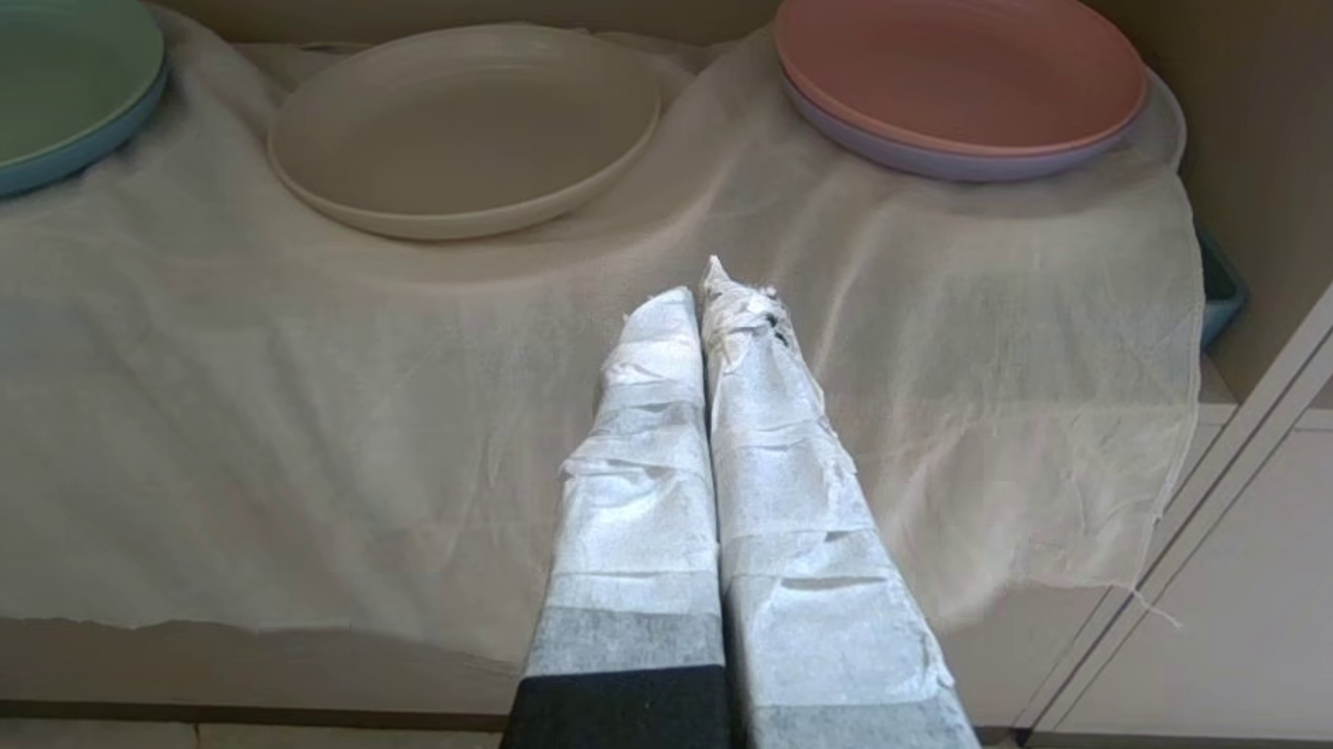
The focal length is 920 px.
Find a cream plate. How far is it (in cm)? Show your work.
Position in the image: (466, 125)
Endpoints: (266, 150), (661, 118)
Span in pixels = sqrt((661 - 266)^2 + (150 - 118)^2) = 396 px
Actual span: about 20.2 cm
Distance = focal length * actual span / span in pixels = 920 * 20.2 / 396 = 46.9 cm
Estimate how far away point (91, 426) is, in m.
0.46
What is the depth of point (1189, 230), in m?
0.45
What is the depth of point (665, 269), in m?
0.42
